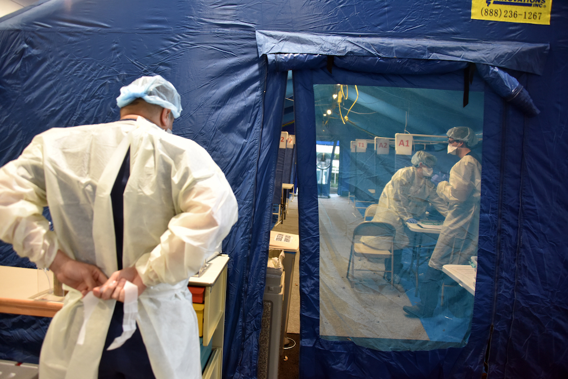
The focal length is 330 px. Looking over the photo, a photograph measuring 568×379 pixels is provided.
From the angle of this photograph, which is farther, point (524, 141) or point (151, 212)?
point (524, 141)

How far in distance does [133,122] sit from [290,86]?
1.43m

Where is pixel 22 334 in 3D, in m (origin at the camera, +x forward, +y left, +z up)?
(1.94, 1.54, -0.85)

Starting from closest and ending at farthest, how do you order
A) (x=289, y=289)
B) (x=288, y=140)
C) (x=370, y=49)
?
(x=370, y=49)
(x=289, y=289)
(x=288, y=140)

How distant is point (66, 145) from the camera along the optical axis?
96 centimetres

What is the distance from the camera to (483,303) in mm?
1950

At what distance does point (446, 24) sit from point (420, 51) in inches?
11.1

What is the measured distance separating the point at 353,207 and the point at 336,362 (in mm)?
944

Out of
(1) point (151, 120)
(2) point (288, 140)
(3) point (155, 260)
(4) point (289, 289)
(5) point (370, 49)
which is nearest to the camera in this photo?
(3) point (155, 260)

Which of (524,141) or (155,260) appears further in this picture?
(524,141)

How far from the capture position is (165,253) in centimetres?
87

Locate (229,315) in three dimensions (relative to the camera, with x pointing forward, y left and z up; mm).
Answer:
(1902, 312, -723)

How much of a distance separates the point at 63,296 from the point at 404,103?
1.97m

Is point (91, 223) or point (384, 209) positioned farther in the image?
point (384, 209)

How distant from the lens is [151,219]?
96cm

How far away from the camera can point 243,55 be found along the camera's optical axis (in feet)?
6.23

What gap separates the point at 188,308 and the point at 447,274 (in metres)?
1.50

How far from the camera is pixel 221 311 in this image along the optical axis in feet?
5.84

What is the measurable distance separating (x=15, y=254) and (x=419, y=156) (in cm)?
245

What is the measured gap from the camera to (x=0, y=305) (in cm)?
137

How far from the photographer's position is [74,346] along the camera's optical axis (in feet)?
3.15

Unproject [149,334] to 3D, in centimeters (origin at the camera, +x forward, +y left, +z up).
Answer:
(95, 39, -42)

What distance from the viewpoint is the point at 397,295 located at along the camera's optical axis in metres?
1.98
